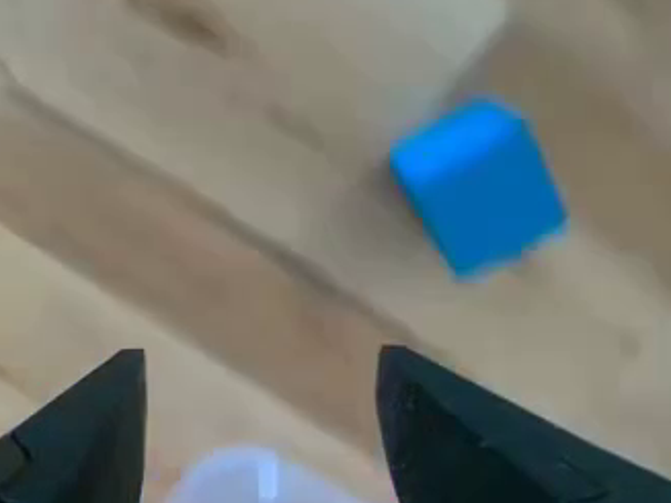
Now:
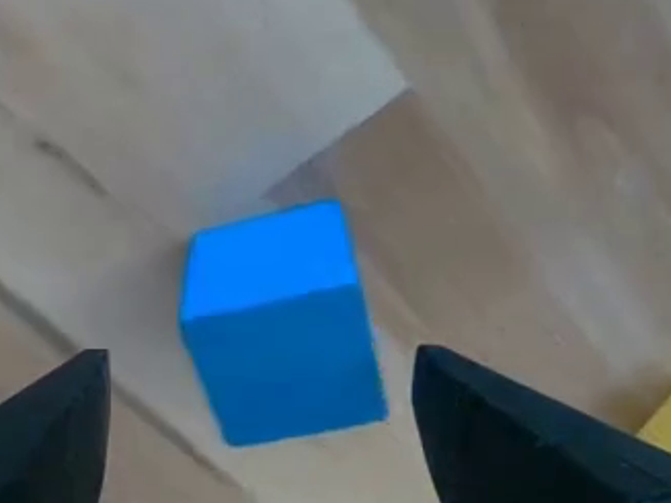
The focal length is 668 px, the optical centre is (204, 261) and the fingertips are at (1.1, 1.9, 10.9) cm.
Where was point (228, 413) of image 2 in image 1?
[454, 246]
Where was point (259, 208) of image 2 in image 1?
[431, 118]
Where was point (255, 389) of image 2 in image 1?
[471, 224]
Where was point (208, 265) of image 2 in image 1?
[414, 160]
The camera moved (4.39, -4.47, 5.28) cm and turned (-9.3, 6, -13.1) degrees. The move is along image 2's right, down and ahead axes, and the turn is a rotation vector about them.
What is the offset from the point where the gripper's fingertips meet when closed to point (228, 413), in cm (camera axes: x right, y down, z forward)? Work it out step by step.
Match in image 1: (454, 246)
Lens distortion: small
With the camera's turn undone = (454, 246) rotated by (9.3, -6, 13.1) degrees = (389, 188)
Shift in y = 188 - 413 = -225 px
Pixels from centre = 188 - 261 = -73 px
Depth = (focal length * move down - pixels from centre * move ahead) / shift = (668 * (-4.47) - (-73) * 5.28) / (-225) = (-2985.96 - (-385.44)) / (-225) = -2600.52 / (-225) = 11.6 cm
Right of the camera = (x - centre x) * depth / focal length = (228 - 204) * 11.6 / 668 = 0.4 cm
Down from the camera = (y - centre y) * depth / focal length = (413 - 261) * 11.6 / 668 = 2.6 cm
From the fingertips = (right, down, depth) - fingertips = (0.4, 2.6, 11.6) - (1.1, 1.9, 10.9) = (-0.7, 0.7, 0.7) cm
Between the fingers? yes
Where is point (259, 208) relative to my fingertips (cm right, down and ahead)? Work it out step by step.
Match in image 1: (431, 118)
Lens distortion: small
With the camera's turn undone = (431, 118) rotated by (9.3, -6, 13.1) degrees = (402, 56)
Shift in y = 56 - 208 = -152 px
Pixels from centre = 56 - 261 = -205 px
Depth = (focal length * move down - pixels from centre * move ahead) / shift = (668 * (-4.47) - (-205) * 5.28) / (-152) = (-2985.96 - (-1082.4)) / (-152) = -1903.56 / (-152) = 12.5 cm
Right of the camera = (x - centre x) * depth / focal length = (259 - 204) * 12.5 / 668 = 1.0 cm
Down from the camera = (y - centre y) * depth / focal length = (208 - 261) * 12.5 / 668 = -1.0 cm
From the fingertips = (right, down, depth) - fingertips = (1.0, -1.0, 12.5) - (1.1, 1.9, 10.9) = (-0.1, -2.9, 1.6) cm
Between the fingers? no
